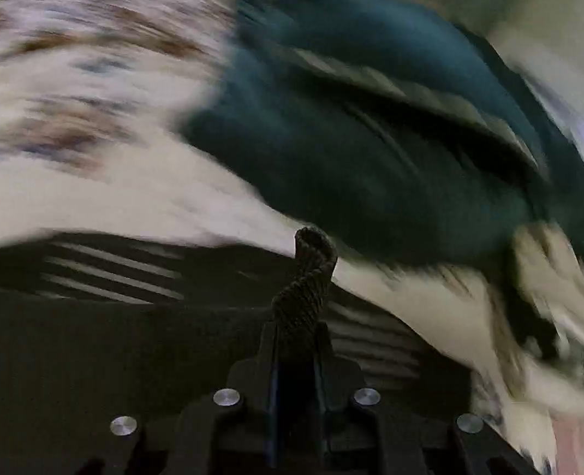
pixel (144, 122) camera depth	0.45m
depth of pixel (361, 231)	0.45m
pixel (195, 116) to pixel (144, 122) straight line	0.08m
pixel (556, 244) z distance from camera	0.45m
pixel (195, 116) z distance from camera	0.49m
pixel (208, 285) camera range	0.33m
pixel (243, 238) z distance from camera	0.40m
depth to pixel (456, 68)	0.36m
